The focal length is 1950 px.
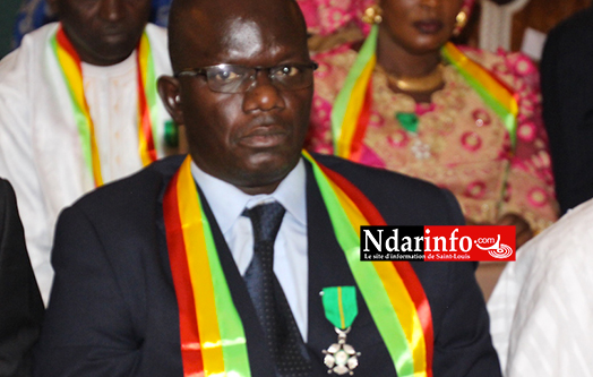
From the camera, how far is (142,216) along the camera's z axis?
4.42m

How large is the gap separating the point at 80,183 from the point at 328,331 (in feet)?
6.78

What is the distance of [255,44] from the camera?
431 centimetres

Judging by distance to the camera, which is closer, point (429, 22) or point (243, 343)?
point (243, 343)

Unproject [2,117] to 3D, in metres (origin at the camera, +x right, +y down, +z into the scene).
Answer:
(-0.92, -0.22, 6.11)

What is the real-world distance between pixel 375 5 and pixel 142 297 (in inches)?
128

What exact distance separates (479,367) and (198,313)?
67cm

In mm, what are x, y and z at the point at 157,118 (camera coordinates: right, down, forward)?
(-461, -233, 6480)

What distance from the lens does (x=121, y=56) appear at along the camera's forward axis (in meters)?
6.46

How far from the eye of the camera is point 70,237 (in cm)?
434

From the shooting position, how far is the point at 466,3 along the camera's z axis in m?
7.28

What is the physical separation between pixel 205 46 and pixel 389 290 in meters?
0.69

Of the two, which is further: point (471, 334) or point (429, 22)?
point (429, 22)

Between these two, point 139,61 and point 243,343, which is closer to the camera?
point 243,343

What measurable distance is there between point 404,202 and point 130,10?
1.92m

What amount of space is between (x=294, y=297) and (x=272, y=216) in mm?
223

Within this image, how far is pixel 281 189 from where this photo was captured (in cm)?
451

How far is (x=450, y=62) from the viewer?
7251 millimetres

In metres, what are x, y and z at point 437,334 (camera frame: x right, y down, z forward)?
(0.32, 0.33, 4.40)

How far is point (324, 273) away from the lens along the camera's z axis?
4.35 meters

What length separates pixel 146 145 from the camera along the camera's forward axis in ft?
21.1
